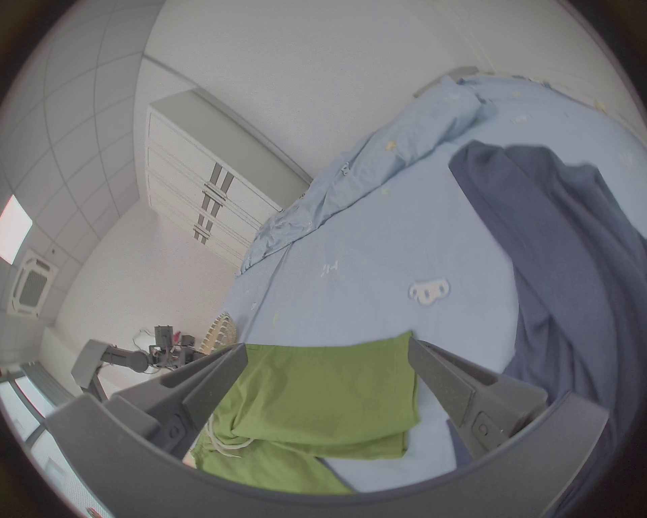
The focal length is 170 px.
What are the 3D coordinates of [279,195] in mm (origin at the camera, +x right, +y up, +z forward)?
(-358, 525, 1364)

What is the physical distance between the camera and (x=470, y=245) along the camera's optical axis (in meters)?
0.18

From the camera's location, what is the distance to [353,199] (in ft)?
1.62

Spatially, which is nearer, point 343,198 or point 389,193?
point 389,193

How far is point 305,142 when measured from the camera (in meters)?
1.34

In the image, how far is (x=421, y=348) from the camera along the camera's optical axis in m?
0.07

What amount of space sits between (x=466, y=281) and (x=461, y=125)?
0.38 m

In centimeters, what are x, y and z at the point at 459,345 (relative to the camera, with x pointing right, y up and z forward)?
(13.5, -8.4, 13.4)

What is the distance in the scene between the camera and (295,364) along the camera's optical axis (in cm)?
27.0

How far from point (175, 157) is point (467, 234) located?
1913 mm

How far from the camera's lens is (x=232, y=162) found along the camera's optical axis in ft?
3.73

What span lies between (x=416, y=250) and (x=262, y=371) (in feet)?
1.14

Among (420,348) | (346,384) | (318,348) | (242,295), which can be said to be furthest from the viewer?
(242,295)

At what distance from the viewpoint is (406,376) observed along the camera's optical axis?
14.9cm

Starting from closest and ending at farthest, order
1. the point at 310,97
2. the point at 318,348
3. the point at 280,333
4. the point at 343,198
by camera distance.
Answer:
the point at 318,348, the point at 280,333, the point at 343,198, the point at 310,97

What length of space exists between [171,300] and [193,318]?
51.3cm

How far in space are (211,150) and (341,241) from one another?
130.9 centimetres

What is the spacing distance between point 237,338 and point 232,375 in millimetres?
593

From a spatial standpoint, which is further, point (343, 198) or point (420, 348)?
point (343, 198)

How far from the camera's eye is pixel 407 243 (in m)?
0.26

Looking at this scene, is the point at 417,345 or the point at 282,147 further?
the point at 282,147

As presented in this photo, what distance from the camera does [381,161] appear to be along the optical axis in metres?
0.42

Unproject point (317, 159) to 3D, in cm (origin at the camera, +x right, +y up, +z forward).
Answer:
(-4.7, 90.3, 144.8)
